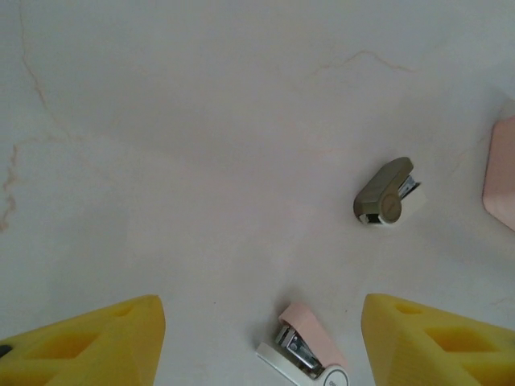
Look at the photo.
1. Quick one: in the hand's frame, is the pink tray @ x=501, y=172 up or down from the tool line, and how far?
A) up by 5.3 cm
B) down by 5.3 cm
B)
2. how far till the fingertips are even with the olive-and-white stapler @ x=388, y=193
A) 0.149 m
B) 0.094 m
A)
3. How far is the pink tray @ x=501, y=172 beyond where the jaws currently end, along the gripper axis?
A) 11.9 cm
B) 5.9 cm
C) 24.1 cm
C)
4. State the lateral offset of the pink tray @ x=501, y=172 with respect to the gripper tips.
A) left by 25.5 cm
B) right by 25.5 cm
B)
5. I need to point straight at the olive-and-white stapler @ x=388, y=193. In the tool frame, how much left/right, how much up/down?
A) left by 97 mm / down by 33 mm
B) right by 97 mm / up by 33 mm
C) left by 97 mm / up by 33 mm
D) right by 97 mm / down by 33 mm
D)
